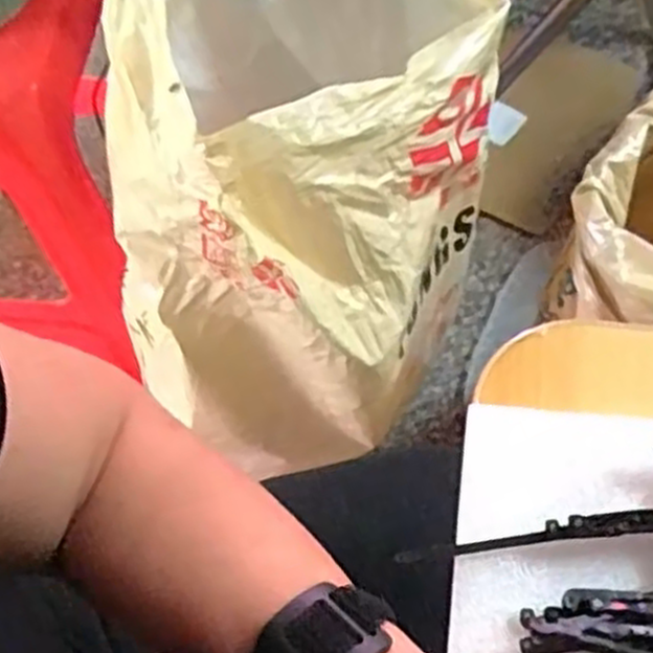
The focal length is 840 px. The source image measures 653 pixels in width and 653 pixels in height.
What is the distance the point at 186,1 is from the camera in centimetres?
85.4

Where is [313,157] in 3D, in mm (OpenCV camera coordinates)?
(-8, -113, 623)

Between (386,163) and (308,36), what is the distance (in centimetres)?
25.2

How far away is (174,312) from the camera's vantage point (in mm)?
721

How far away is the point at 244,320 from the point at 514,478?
44.9 centimetres

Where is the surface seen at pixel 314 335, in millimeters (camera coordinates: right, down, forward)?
(-9, 11, 663)

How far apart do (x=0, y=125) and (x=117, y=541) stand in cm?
69.1

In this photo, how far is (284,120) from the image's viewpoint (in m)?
0.62

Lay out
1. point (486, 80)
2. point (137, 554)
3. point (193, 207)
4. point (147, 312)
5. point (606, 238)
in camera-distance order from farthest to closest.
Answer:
point (147, 312) → point (486, 80) → point (606, 238) → point (193, 207) → point (137, 554)

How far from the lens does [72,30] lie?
90.2 cm

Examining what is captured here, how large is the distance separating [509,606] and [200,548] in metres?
0.12

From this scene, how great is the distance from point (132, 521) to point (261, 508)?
0.158 feet

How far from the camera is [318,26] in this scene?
847 millimetres

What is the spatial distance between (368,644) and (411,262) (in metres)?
0.48

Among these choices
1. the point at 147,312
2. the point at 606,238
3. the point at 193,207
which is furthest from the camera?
the point at 147,312

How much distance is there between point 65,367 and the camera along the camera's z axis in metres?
0.33

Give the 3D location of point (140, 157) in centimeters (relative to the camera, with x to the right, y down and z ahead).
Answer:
(-12.2, -10.6, 59.6)

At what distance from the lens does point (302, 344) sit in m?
0.69

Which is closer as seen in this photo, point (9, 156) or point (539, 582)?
point (539, 582)

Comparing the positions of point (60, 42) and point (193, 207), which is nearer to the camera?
point (193, 207)

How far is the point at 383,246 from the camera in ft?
2.28

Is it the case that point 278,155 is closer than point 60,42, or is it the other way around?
point 278,155

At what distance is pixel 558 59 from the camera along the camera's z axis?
1.47 metres
